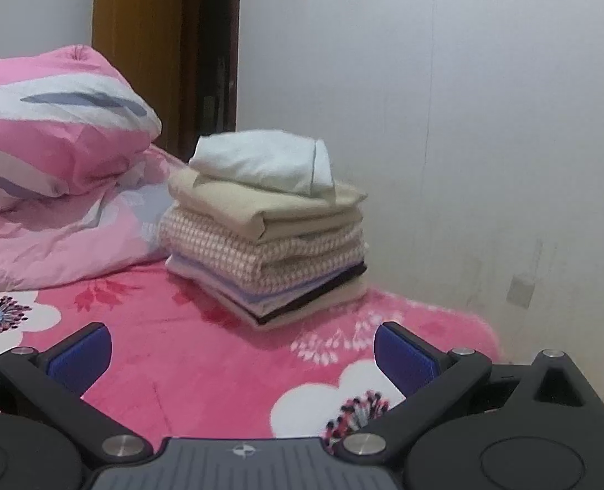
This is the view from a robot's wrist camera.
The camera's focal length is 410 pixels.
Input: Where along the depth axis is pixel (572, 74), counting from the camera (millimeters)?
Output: Estimated at 925 millimeters.
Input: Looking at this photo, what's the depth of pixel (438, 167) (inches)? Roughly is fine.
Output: Around 53 inches.
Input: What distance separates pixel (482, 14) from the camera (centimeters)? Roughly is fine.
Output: 108 centimeters from the camera.
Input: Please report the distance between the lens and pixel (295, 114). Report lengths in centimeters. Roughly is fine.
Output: I'd say 183 centimeters.
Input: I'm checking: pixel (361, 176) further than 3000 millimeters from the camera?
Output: no
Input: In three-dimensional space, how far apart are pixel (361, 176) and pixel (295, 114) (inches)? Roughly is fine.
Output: It's about 19 inches.
